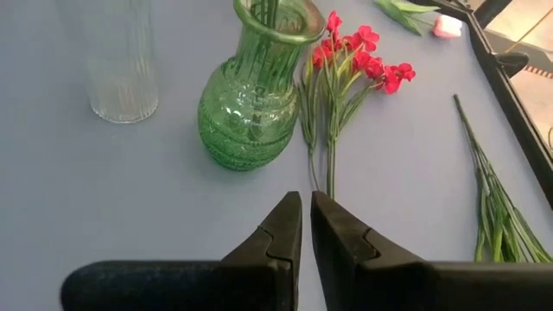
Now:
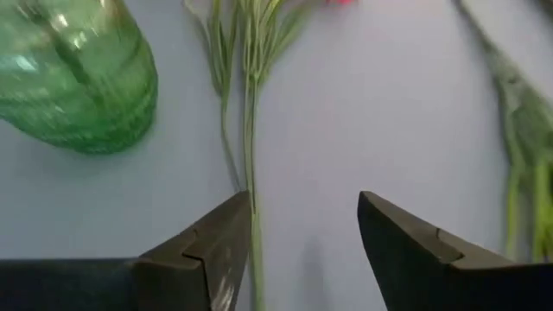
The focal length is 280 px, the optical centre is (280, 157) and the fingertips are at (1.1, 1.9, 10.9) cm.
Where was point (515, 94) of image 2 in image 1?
[489, 184]
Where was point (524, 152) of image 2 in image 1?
[490, 224]
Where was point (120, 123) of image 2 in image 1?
[255, 162]
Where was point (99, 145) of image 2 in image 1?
[234, 165]
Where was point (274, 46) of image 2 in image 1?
[344, 118]
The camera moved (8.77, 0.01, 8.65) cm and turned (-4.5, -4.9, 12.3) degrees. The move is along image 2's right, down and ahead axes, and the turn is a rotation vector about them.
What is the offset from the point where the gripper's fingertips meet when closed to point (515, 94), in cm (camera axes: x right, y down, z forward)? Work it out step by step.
In image 1: (489, 184)
Lens distortion: small
With the camera's turn undone = (489, 184) rotated by (4.5, 4.9, -12.3) degrees = (528, 112)
Disparity in y = 112 - 94 = 18 px
Pixels from centre = 112 - 157 = -45 px
Depth = (focal length * move down - pixels from centre * move ahead) / disparity = (280 * 0.01 - (-45) * 8.65) / 18 = (2.8 - (-389.25)) / 18 = 392.05 / 18 = 21.8 cm
Right of the camera ≈ 18.6 cm
Down from the camera ≈ -5.0 cm
Offset = (right, down, depth) - fingertips = (18.6, -5.0, 21.8) - (1.1, 1.9, 10.9) = (17.5, -6.9, 10.9) cm
Would closing now pinch that exact spot? no
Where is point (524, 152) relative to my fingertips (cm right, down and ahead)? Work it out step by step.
In image 1: (490, 224)
Lens distortion: small, but the parallax is too slight for a reliable depth
Depth by eye ≈ 18.5 cm
Right of the camera ≈ 16.3 cm
Down from the camera ≈ -0.3 cm
Offset = (right, down, depth) - fingertips = (16.3, -0.3, 18.5) - (1.1, 1.9, 10.9) = (15.2, -2.2, 7.6) cm
Would closing now pinch that exact spot? no
